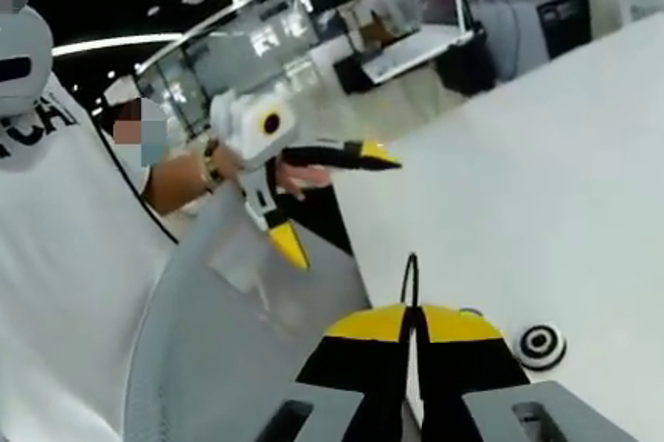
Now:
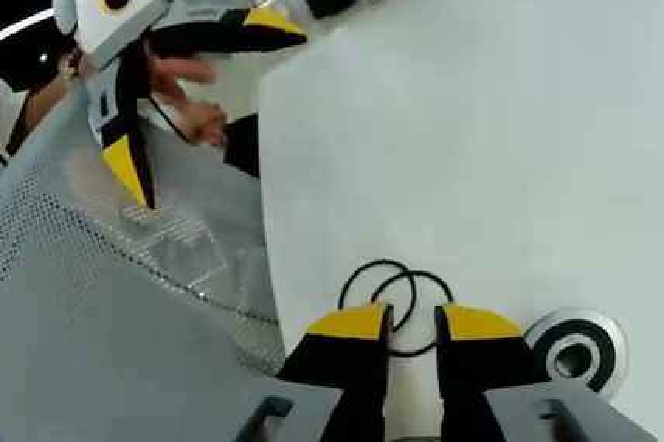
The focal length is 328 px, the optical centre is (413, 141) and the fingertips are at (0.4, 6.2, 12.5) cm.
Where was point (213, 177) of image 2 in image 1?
[328, 254]
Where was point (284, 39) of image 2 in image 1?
[385, 165]
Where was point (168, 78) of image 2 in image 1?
[289, 178]
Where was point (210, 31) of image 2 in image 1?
[334, 155]
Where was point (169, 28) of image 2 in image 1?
[303, 148]
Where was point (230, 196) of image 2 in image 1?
[340, 268]
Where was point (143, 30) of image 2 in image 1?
[284, 147]
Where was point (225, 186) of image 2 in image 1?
[336, 261]
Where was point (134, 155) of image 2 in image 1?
[296, 237]
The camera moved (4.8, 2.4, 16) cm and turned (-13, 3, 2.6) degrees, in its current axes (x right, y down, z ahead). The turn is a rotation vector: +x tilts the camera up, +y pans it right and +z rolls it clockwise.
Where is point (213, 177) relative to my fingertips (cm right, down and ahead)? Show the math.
Same point in image 1: (328, 254)
Lens distortion: too large to triangulate
Estimated depth ~ 24.3 cm
Right of the camera ~ -17.2 cm
Down from the camera ~ 3.1 cm
Offset = (right, down, depth) - fingertips = (-17.2, 3.1, 24.3) - (0.4, 6.2, 12.5) = (-17.6, -3.1, 11.8) cm
Between the fingers? no
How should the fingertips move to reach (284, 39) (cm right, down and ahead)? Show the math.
Same point in image 1: (385, 165)
Lens distortion: too large to triangulate
Estimated depth ~ 20.5 cm
Right of the camera ~ -8.9 cm
Down from the camera ~ -7.0 cm
Offset = (right, down, depth) - fingertips = (-8.9, -7.0, 20.5) - (0.4, 6.2, 12.5) = (-9.3, -13.2, 8.0) cm
Between the fingers? no
